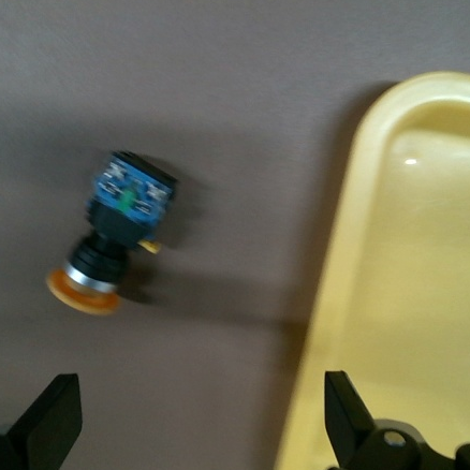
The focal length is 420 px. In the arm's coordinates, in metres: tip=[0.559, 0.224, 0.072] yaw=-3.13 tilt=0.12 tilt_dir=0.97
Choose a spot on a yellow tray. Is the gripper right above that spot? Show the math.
Yellow tray: at (443, 311)
Spot straight below the gripper: (218, 305)
Gap right in the picture ~ 0.126 m
Gap up in the picture ~ -0.002 m
Picture right, in the arm's axes = (cos(yaw), sin(yaw)) = (cos(-3.13), sin(-3.13)) = (-1.000, -0.012)
Picture up, in the arm's axes = (-sin(yaw), cos(yaw)) = (0.012, -1.000)
Move = gap right * picture right + gap up * picture up = 0.126 * (-1.000, -0.012) + (-0.002) * (0.012, -1.000) = (-0.126, 0.000) m
Goal = tip + move = (0.559, 0.224) + (-0.126, 0.000) = (0.433, 0.224) m
Length of the move = sqrt((-0.126)**2 + 0.000**2) = 0.126 m
Lined up (within 0.02 m)? 0.126 >= 0.02, so no
